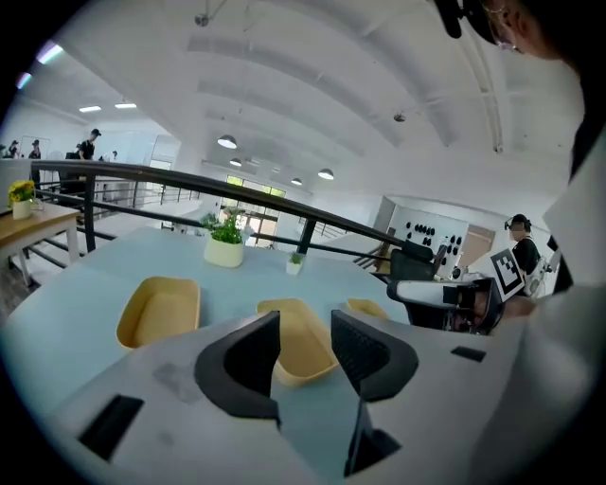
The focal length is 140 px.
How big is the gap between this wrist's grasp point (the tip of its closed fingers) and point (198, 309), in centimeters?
19.5

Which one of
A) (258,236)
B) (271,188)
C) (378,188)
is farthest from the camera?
(271,188)

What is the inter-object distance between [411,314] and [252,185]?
697.7 centimetres

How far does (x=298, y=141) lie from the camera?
4279 mm

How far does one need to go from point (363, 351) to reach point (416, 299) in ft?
0.431

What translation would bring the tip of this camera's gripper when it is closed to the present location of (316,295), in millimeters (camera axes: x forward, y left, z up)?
(310, -27, -113)

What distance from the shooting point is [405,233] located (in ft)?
14.510

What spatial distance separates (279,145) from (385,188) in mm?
3910

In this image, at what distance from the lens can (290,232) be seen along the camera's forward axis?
7.158 m

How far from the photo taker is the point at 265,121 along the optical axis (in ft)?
11.541

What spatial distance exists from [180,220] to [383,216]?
5.054m

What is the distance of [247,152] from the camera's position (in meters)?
5.220

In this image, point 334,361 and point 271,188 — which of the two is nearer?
point 334,361

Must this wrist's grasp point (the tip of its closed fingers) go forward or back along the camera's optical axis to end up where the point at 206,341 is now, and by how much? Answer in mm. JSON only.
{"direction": "back", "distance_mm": 54}

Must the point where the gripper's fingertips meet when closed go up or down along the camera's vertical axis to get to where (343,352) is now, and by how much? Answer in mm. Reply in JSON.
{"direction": "down", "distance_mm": 24}

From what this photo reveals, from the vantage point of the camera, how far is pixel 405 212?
14.693 feet

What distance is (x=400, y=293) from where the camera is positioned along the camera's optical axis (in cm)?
15.5

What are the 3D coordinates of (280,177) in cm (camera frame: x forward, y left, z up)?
(629.9, 113.9, 293.4)

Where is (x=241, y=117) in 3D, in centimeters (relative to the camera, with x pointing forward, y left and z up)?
(336.0, 193.0, 374.6)

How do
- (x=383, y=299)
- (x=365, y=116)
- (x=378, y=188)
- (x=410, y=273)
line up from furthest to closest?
(x=378, y=188) → (x=365, y=116) → (x=410, y=273) → (x=383, y=299)

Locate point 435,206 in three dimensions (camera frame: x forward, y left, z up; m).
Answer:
(3.242, -3.749, 0.971)

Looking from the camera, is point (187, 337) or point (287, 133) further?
point (287, 133)

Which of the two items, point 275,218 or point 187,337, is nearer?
point 187,337

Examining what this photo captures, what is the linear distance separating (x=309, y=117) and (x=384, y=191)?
294.1 centimetres

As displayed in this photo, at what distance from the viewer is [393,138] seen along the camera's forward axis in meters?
2.962

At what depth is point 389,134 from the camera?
114.09 inches

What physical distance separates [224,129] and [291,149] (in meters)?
2.492
